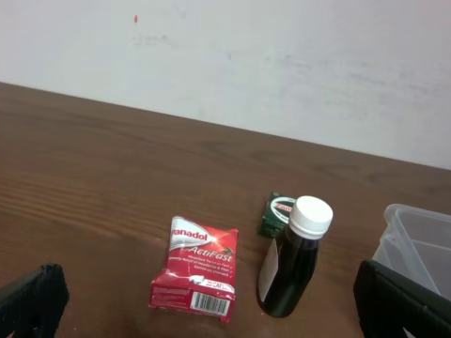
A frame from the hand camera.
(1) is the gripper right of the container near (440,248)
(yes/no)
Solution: No
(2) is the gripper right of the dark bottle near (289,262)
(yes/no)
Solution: No
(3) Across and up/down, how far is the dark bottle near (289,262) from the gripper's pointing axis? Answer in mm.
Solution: Move 68 millimeters right and 99 millimeters down.
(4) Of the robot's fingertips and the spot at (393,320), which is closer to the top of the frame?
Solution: The robot's fingertips are closer to the top edge than the spot at (393,320).
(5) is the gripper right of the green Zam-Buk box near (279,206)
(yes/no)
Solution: No
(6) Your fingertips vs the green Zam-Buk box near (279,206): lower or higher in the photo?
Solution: In the photo, the fingertips appear lower than the green Zam-Buk box near (279,206).
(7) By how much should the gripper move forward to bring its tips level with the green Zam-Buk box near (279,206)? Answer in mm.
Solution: I'd say 245 millimeters.
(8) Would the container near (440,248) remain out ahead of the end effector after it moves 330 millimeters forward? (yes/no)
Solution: No
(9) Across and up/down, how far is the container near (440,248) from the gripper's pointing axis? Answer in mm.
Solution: It's 225 millimeters right and 121 millimeters down in the gripper's frame.
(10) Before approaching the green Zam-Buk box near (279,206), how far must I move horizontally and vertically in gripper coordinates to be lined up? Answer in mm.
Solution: Move 92 millimeters right and 132 millimeters down.
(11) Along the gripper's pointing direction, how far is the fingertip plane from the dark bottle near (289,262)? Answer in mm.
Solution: About 113 millimeters, forward only.
